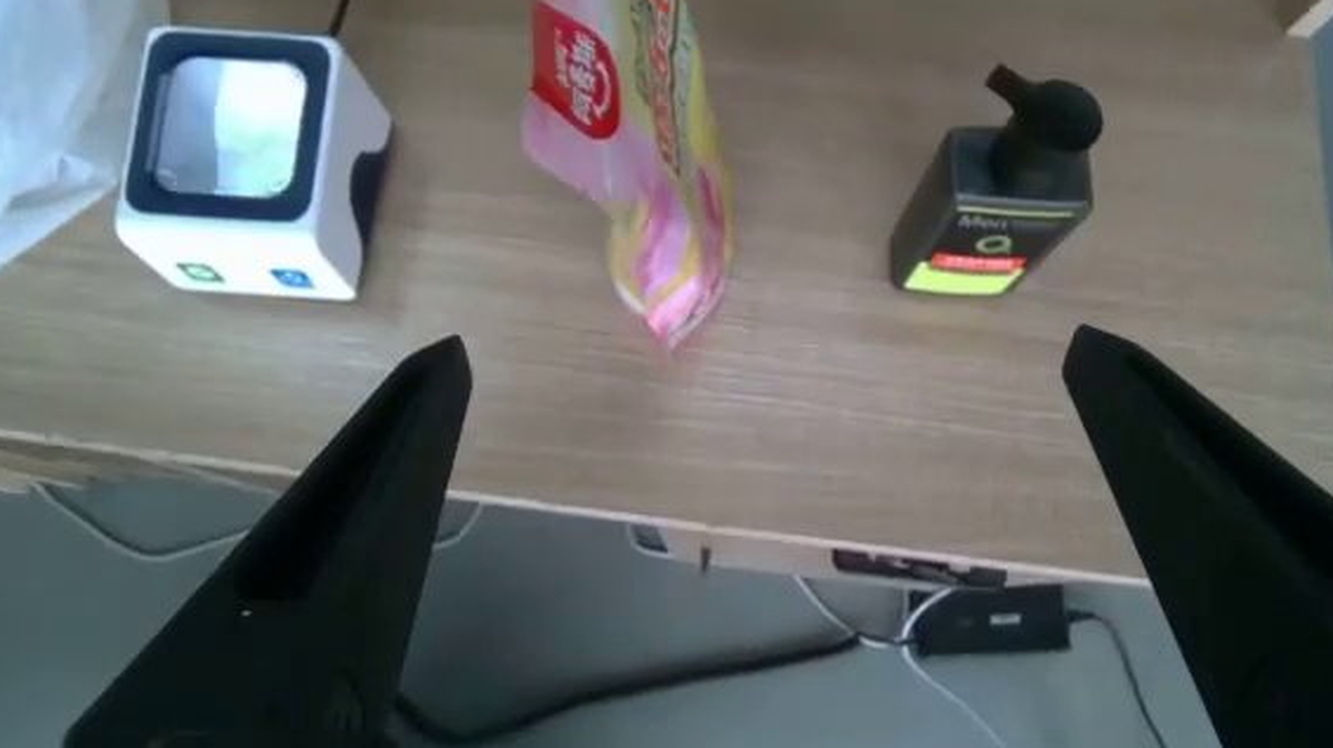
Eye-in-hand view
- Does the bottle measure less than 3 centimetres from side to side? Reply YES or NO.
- NO
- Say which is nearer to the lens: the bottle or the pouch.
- In the comparison between the bottle and the pouch, the closer to the camera is the pouch.
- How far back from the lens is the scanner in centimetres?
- The estimated depth of the scanner from the camera is 35.0 centimetres.
